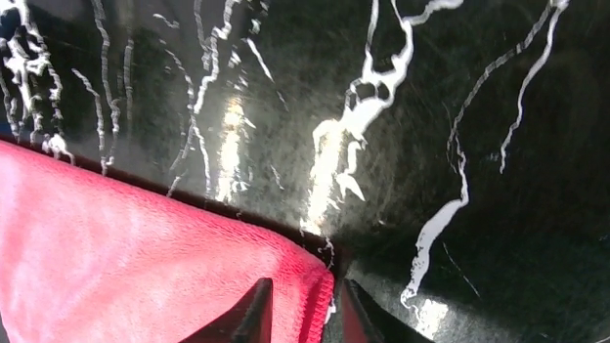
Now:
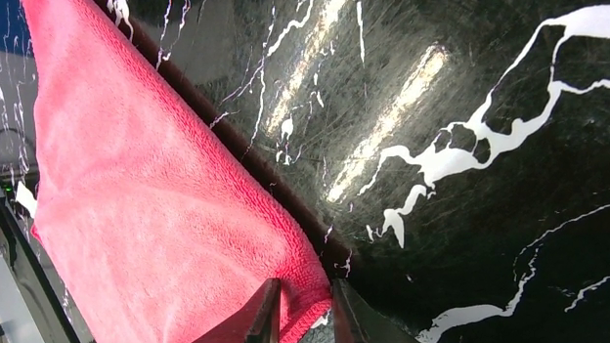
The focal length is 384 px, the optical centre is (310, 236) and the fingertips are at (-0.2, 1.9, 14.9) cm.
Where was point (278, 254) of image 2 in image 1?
[268, 262]
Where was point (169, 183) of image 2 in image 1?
[148, 258]
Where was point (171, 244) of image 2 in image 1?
[168, 325]
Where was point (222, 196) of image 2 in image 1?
[200, 241]
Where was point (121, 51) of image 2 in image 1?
[68, 172]
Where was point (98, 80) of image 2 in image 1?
[51, 213]
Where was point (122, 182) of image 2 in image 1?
[102, 287]
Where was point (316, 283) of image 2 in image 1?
[312, 264]
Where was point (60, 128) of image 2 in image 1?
[23, 282]
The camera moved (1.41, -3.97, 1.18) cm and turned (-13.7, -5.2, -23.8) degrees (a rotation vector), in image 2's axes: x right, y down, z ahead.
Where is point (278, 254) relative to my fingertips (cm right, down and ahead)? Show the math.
Same point in image 1: (268, 262)
Lens distortion: small
With the camera's turn undone = (268, 262) rotated by (13.7, 5.2, 23.8) degrees = (314, 160)
Parallax in y = 160 - 254 = -94 px
Pixels from centre = 160 - 236 = -76 px
Depth = (focal length * move down - pixels from centre * move ahead) / parallax = (384 * (-3.97) - (-76) * 1.18) / (-94) = (-1524.48 - (-89.68)) / (-94) = -1434.8 / (-94) = 15.3 cm
Right of the camera = (x - centre x) * depth / focal length = (278 - 310) * 15.3 / 384 = -1.3 cm
Down from the camera = (y - centre y) * depth / focal length = (254 - 236) * 15.3 / 384 = 0.7 cm
From the fingertips = (right, down, depth) - fingertips = (-1.3, 0.7, 15.3) - (-0.2, 1.9, 14.9) = (-1.1, -1.2, 0.4) cm
Between the fingers? maybe
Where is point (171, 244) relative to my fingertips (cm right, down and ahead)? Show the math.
Same point in image 1: (168, 325)
Lens distortion: small
With the camera's turn undone = (168, 325) rotated by (13.7, 5.2, 23.8) degrees = (202, 178)
Parallax in y = 178 - 244 = -66 px
Pixels from centre = 178 - 236 = -58 px
Depth = (focal length * move down - pixels from centre * move ahead) / parallax = (384 * (-3.97) - (-58) * 1.18) / (-66) = (-1524.48 - (-68.44)) / (-66) = -1456.04 / (-66) = 22.1 cm
Right of the camera = (x - centre x) * depth / focal length = (171 - 310) * 22.1 / 384 = -8.0 cm
Down from the camera = (y - centre y) * depth / focal length = (244 - 236) * 22.1 / 384 = 0.5 cm
From the fingertips = (right, down, depth) - fingertips = (-8.0, 0.5, 22.1) - (-0.2, 1.9, 14.9) = (-7.8, -1.4, 7.2) cm
Between the fingers? no
